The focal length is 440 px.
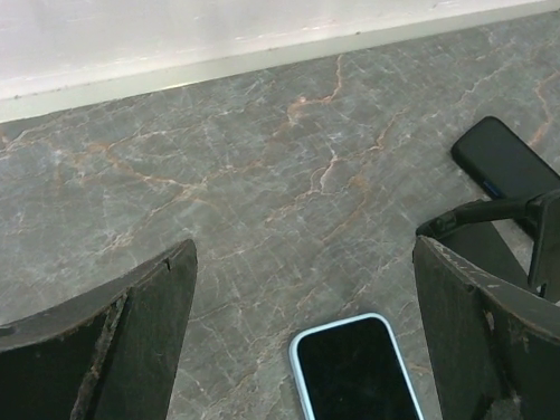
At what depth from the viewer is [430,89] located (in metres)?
0.44

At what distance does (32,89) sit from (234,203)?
0.19 metres

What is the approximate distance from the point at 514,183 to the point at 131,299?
0.39 meters

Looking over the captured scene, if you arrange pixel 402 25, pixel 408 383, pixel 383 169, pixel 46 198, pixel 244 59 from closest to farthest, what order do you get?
1. pixel 408 383
2. pixel 46 198
3. pixel 383 169
4. pixel 244 59
5. pixel 402 25

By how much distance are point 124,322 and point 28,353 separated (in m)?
0.03

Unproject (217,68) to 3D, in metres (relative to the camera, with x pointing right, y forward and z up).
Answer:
(-0.057, 0.399, 0.129)

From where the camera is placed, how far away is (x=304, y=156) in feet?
1.23

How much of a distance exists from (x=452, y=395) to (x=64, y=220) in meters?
0.28

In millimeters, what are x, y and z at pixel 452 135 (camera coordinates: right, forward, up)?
(169, 417, 73)

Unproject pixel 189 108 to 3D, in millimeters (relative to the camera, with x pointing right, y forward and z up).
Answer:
(-76, 372, 85)

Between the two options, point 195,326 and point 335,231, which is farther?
point 335,231

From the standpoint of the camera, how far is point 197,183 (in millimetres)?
344

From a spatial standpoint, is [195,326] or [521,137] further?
[521,137]

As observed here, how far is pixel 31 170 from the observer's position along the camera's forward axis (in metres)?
0.32

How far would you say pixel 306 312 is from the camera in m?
0.32

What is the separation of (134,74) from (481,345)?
1.216ft

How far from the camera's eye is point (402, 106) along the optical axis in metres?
0.42

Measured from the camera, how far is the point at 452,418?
0.11 meters

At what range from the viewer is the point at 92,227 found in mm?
315

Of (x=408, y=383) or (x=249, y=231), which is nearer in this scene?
(x=408, y=383)

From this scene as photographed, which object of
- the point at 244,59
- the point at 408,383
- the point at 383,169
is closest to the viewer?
the point at 408,383

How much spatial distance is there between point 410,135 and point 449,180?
0.183 ft

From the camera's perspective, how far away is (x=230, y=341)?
29.9cm
